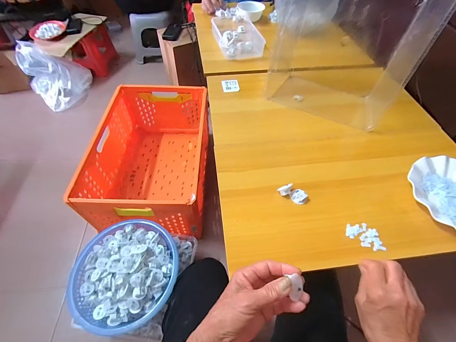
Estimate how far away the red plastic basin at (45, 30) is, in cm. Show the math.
Edge pixels: (29, 31), (66, 31)
True span: about 21.4 cm
Span in pixels = 66 - 29 = 37 px
Focal length: about 230 px
Distance from the camera = focal length * true span / span in pixels = 230 * 21.4 / 37 = 133.0 cm
